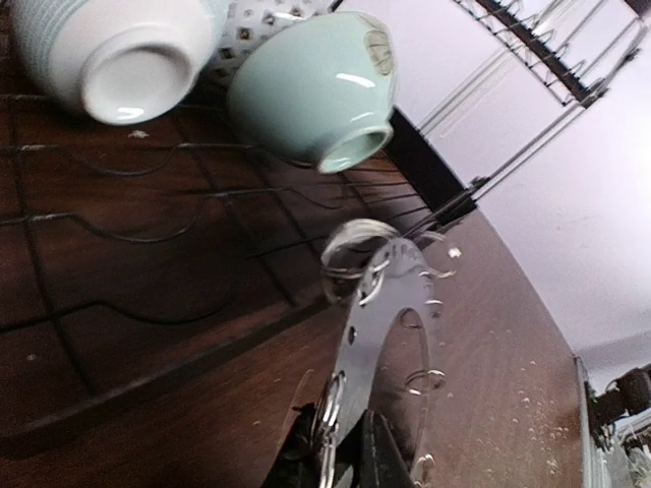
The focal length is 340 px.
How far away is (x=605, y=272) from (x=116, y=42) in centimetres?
92.7

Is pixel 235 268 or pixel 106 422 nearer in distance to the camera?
pixel 106 422

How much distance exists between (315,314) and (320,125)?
10.3 cm

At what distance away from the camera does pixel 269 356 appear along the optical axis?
0.492 feet

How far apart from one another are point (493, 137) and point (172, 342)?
0.856 meters

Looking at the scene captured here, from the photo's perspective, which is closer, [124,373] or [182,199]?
[124,373]

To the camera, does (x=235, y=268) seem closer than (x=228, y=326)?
No

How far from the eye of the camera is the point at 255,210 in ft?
0.667

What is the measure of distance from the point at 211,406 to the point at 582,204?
858mm

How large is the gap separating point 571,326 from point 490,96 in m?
0.617

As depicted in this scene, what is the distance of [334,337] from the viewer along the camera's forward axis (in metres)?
0.186

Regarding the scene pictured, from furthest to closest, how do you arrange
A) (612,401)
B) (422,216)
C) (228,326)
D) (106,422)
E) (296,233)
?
(612,401)
(422,216)
(296,233)
(228,326)
(106,422)

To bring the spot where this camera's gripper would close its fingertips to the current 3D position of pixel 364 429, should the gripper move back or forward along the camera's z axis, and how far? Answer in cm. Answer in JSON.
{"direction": "back", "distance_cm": 2.0}

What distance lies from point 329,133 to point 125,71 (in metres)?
0.109

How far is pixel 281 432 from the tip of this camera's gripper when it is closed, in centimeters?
4.9

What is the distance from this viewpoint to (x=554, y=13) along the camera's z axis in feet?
1.954

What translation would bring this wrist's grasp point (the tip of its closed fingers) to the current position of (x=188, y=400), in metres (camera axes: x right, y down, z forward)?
(-0.056, 0.002, 0.019)

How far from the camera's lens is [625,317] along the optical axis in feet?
2.043

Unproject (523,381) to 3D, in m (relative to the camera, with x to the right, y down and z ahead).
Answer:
(0.219, 0.148, 0.338)

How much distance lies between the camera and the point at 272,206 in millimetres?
215

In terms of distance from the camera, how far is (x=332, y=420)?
7.0 cm

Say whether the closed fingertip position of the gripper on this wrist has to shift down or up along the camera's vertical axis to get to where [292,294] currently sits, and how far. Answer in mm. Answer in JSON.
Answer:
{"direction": "up", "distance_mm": 30}

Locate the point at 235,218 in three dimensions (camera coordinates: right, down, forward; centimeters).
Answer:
(-5.6, -2.0, 18.7)

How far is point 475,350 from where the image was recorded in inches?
11.81

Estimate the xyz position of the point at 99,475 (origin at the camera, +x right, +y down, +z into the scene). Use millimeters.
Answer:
(-74, 69, 74)

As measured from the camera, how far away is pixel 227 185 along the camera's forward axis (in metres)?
0.198

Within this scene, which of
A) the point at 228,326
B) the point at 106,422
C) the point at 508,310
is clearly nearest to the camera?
the point at 106,422
